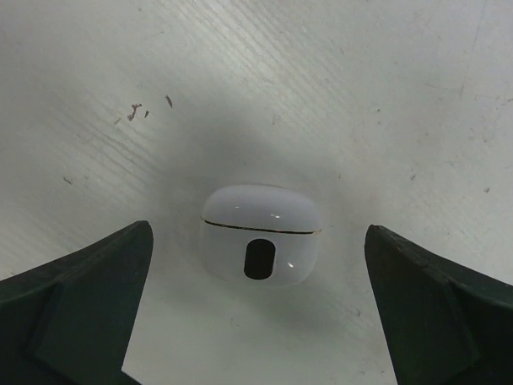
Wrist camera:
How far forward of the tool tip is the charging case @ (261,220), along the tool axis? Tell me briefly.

I'd say 0.6cm.

